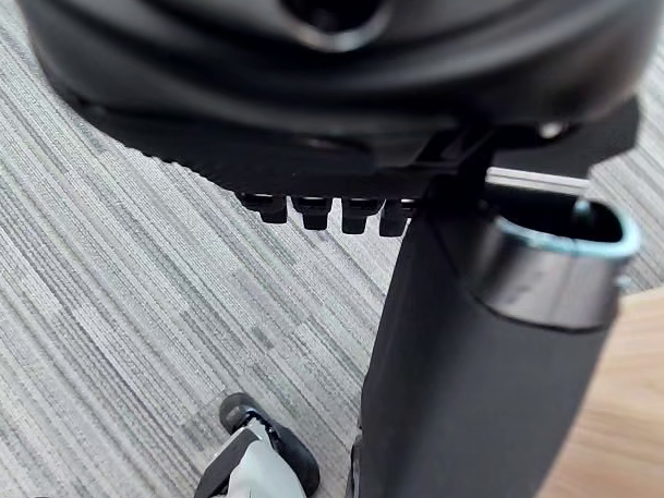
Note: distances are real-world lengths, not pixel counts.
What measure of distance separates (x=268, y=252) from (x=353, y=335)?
21.6cm

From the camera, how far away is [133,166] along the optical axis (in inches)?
23.69

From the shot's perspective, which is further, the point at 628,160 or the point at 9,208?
the point at 628,160

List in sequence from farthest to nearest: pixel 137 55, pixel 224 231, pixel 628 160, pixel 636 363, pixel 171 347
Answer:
1. pixel 628 160
2. pixel 224 231
3. pixel 171 347
4. pixel 636 363
5. pixel 137 55

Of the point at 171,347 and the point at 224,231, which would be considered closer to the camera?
the point at 171,347

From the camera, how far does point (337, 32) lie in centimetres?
4.1

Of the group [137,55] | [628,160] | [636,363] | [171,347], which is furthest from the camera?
[628,160]

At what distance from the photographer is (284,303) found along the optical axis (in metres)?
0.574

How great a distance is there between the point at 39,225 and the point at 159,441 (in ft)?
1.322

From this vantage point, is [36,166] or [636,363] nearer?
[636,363]

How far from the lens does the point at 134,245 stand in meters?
0.563

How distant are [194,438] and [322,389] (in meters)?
0.207

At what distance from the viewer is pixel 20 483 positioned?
429 mm

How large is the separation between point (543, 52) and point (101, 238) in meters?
0.661

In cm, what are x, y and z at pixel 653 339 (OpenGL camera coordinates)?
(22.9, -6.4, -22.0)

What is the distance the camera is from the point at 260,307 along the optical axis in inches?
22.26

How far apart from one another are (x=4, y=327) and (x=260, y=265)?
0.389 metres

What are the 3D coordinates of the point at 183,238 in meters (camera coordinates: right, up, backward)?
(-0.261, 0.018, -0.580)

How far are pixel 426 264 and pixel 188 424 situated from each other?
56.5 centimetres

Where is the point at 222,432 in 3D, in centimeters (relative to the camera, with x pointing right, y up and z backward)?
(-17.1, -28.7, -49.6)

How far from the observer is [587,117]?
0.147 ft

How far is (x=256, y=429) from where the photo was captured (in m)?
0.461

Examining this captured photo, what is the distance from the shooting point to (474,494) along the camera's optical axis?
0.051 meters
